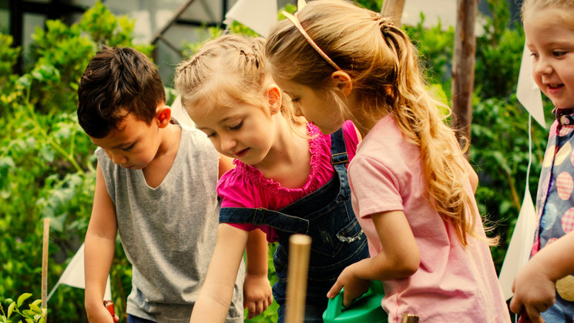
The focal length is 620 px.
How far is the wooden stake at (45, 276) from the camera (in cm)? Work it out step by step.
Edges: (47, 218), (43, 316)
True size ≈ 20.6 cm
Size in pixels = √((47 - 43)² + (316 - 218)²) = 98 px
Distance = focal length × true size / size in pixels = 620 × 20.6 / 98 = 130.3 cm
